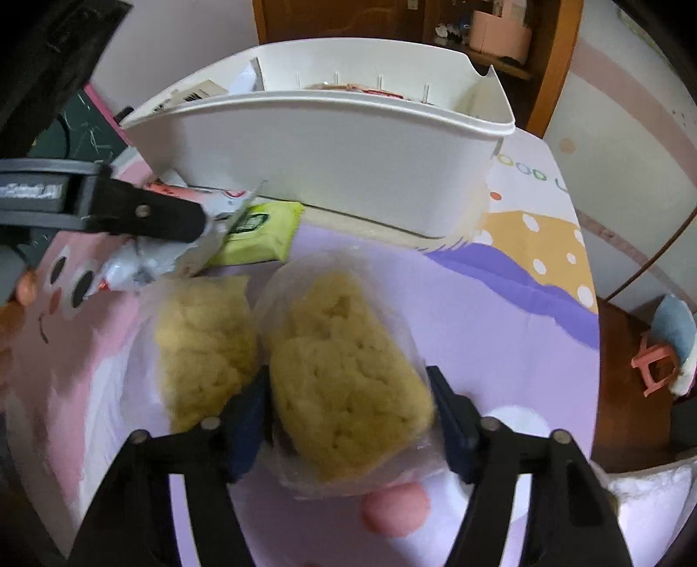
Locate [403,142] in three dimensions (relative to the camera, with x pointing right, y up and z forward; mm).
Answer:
(24, 70, 102)

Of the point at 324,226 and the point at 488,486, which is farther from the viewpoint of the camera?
the point at 324,226

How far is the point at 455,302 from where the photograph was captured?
0.466 feet

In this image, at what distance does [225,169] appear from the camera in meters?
0.16

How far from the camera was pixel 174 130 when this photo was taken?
0.433ft

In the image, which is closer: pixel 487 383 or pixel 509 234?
pixel 487 383

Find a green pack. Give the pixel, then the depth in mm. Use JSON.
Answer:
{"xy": [257, 230], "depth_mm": 146}

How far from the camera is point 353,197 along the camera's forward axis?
150 mm

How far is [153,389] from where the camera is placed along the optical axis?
121 mm

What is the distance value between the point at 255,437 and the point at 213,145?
0.17 m

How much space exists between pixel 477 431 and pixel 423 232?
0.12 metres

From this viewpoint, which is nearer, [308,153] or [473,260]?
[308,153]

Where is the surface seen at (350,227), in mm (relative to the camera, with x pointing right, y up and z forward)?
(1, 47, 167)

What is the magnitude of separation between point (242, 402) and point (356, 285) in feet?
0.22

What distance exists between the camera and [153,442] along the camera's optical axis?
0.06 meters

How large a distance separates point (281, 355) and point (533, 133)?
0.80 meters

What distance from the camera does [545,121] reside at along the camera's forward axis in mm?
430

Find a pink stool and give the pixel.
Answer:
[654,362]

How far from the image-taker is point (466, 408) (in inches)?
3.19

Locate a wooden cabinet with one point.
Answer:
[544,52]
